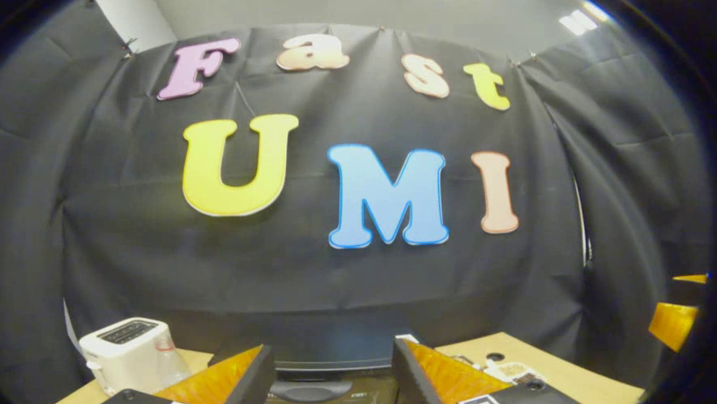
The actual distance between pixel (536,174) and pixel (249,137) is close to 1131 mm.
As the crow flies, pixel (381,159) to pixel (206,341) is 832 mm.
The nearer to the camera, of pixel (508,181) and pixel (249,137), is pixel (249,137).
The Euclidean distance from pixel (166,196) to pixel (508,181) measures 1178 mm.
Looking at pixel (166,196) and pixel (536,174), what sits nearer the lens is pixel (166,196).
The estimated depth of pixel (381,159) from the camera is 791 mm.
